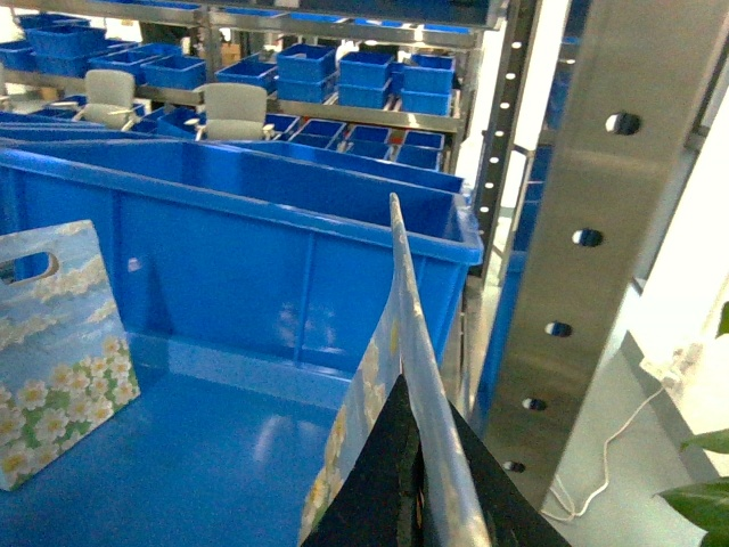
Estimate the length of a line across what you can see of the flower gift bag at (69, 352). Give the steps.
True size: about 16.5 cm
Opposite edges: (69, 223), (69, 448)
Size in the image = 448 - 223 = 225 px
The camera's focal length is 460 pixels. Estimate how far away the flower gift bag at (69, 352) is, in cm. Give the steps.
Distance = focal length * true size / size in the image = 460 * 16.5 / 225 = 33.7 cm
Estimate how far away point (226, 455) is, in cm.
35.6
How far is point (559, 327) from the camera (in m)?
0.227
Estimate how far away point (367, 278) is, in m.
0.408
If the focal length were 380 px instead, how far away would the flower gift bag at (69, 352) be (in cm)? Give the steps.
Distance = focal length * true size / size in the image = 380 * 16.5 / 225 = 27.9 cm
